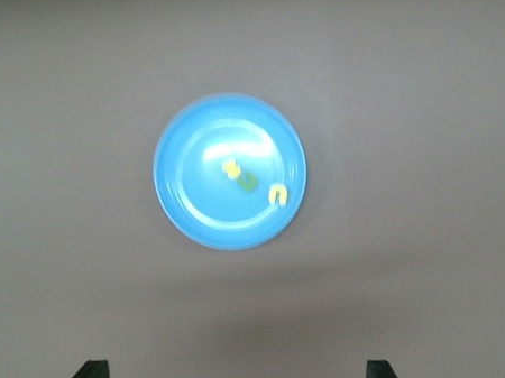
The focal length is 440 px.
Question: What is the two-direction offset between the gripper axis and the blue plate near (230,163)? A rough figure will do.
Answer: Left: 4 cm and up: 8 cm.

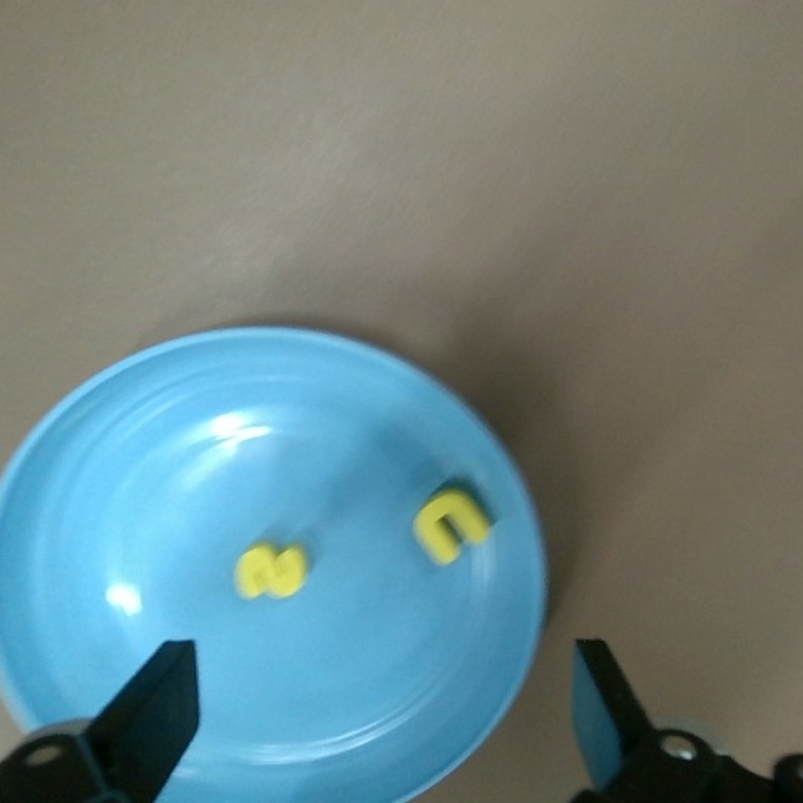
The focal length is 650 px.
Question: What is the two-direction offset between the gripper axis and the blue plate near (231,452)? A rough figure will do.
Answer: Left: 6 cm and up: 4 cm.

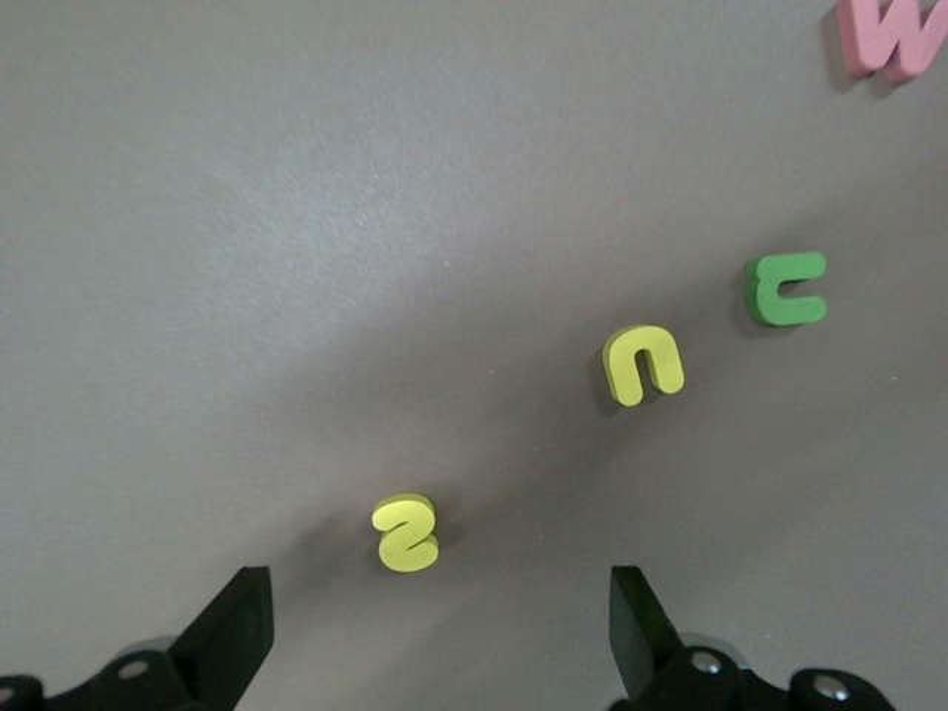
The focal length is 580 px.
Question: What is the two-direction offset between the gripper axis and the yellow arch near (649,339)? A rough figure will do.
Answer: Right: 7 cm and up: 7 cm.

